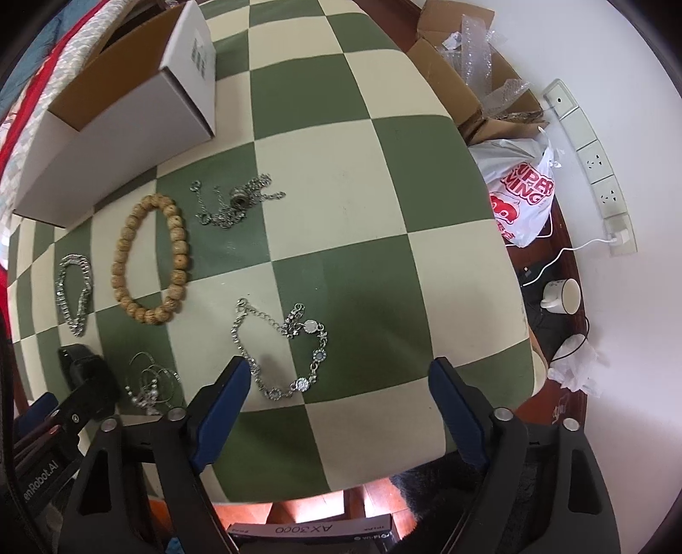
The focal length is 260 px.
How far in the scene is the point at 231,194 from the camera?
0.441 feet

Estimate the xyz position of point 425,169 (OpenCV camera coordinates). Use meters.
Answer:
(0.051, -0.071, 0.138)

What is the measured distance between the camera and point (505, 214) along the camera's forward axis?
1.549 ft

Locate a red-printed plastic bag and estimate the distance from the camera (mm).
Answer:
[519, 191], 404 mm

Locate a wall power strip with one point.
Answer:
(592, 149)

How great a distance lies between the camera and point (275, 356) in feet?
0.433

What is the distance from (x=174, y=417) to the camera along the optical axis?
6.6 centimetres

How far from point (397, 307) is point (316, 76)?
6.59 inches

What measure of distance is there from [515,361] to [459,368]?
1.68 inches

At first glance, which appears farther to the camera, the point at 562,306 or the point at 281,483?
the point at 562,306

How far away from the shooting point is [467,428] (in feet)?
0.236

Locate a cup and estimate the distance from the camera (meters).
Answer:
(562, 293), 0.464 meters

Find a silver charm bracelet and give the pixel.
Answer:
[277,345]

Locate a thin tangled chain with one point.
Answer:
(234, 200)

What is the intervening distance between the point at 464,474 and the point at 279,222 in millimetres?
275

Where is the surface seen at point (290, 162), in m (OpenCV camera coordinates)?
(-0.028, -0.073, 0.137)

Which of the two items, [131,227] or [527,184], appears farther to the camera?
[527,184]

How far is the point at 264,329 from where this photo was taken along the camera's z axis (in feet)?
0.435

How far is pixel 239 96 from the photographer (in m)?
0.139

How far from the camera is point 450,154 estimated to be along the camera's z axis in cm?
13.9

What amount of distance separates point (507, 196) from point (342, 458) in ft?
1.767

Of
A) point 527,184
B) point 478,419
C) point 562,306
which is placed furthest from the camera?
point 562,306
